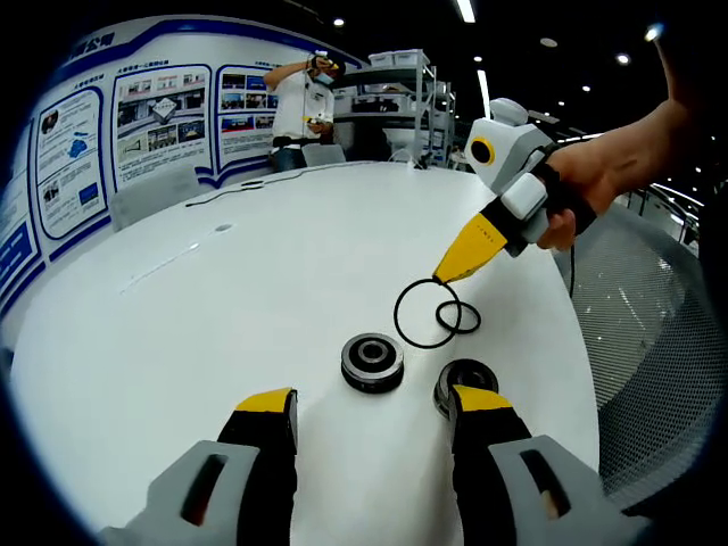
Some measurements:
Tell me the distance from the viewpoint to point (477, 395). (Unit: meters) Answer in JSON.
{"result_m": 0.089}

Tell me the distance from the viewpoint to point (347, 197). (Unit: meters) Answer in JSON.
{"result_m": 0.595}

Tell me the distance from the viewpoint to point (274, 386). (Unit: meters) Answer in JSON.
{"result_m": 0.149}

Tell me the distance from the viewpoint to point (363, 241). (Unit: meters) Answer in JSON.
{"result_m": 0.357}

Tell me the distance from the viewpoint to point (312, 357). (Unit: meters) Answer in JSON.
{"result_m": 0.174}

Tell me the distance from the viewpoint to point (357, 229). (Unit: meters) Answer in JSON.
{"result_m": 0.403}

